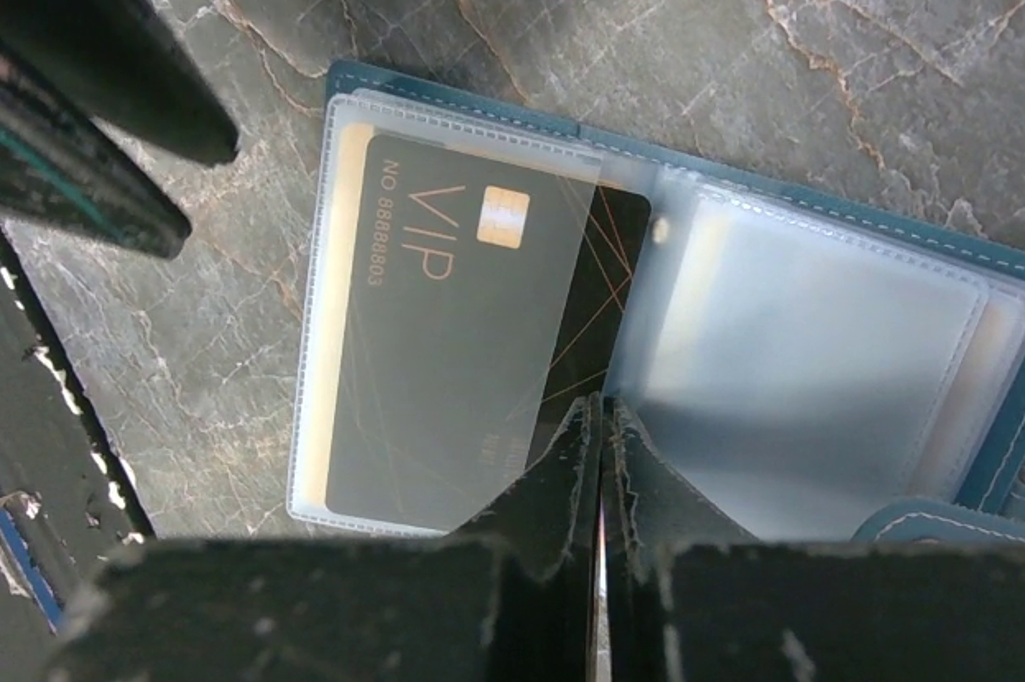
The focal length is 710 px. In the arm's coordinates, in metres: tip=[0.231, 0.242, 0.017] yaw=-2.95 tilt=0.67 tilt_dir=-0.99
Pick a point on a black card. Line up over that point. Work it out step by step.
Black card: pixel (494, 253)
Going straight down, the gripper lands at: (617, 392)
Gap right in the picture ≈ -0.020 m
Gap up in the picture ≈ 0.033 m
Picture right, in the arm's axes = (cos(yaw), sin(yaw)) = (cos(-2.95), sin(-2.95)) = (-0.982, -0.190)
Picture up, in the arm's axes = (-sin(yaw), cos(yaw)) = (0.190, -0.982)
Move = gap right · picture right + gap up · picture up = -0.020 · (-0.982, -0.190) + 0.033 · (0.190, -0.982) = (0.026, -0.029) m
Target = tip + move = (0.231, 0.242) + (0.026, -0.029) = (0.257, 0.213) m
Distance to move = √(0.026² + (-0.029)²) = 0.039 m
Lined up to begin with (within 0.02 m)? 0.039 ≥ 0.02, so no
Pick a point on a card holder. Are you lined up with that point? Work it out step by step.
Card holder: pixel (848, 345)
Going straight down, the gripper lands at: (617, 392)
Gap right in the picture ≈ 0.047 m
Gap up in the picture ≈ 0.017 m
Picture right, in the arm's axes = (cos(yaw), sin(yaw)) = (cos(-2.95), sin(-2.95)) = (-0.982, -0.190)
Picture up, in the arm's axes = (-sin(yaw), cos(yaw)) = (0.190, -0.982)
Move = gap right · picture right + gap up · picture up = 0.047 · (-0.982, -0.190) + 0.017 · (0.190, -0.982) = (-0.043, -0.026) m
Target = tip + move = (0.231, 0.242) + (-0.043, -0.026) = (0.188, 0.216) m
Distance to move = √((-0.043)² + (-0.026)²) = 0.050 m
Lined up (within 0.02 m)? 0.050 ≥ 0.02, so no
